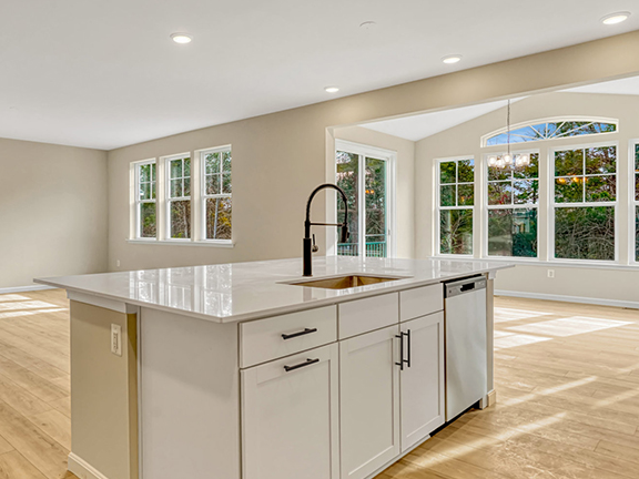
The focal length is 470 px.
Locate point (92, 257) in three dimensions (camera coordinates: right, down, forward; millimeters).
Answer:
(-4234, 344, 8372)

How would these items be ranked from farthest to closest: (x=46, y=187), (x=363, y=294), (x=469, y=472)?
(x=46, y=187) > (x=469, y=472) > (x=363, y=294)

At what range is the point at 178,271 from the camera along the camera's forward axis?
103 inches

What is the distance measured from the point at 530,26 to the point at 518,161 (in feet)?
14.4

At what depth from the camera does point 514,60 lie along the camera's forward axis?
14.3 ft

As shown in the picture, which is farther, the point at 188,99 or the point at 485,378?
the point at 188,99

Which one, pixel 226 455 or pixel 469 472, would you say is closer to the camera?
pixel 226 455

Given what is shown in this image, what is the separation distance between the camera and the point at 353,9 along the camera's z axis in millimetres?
3201

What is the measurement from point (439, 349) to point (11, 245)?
23.8 feet

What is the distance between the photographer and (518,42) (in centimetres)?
399

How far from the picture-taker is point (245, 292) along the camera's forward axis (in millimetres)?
1878

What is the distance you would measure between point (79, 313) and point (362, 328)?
123 cm

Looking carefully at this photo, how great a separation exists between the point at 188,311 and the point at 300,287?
66cm

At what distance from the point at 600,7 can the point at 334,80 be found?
218cm

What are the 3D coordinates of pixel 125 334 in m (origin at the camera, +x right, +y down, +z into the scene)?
(-0.75, 0.37, 1.75)

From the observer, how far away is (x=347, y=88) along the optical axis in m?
5.05

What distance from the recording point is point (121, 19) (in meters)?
3.11

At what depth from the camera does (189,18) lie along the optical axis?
3.16 metres

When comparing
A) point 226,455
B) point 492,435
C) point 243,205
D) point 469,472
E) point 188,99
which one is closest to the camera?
point 226,455

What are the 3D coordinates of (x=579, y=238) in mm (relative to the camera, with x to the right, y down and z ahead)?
(3655, -18, 7354)

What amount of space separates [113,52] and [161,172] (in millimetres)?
4063

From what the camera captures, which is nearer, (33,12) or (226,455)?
(226,455)

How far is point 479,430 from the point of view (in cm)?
277
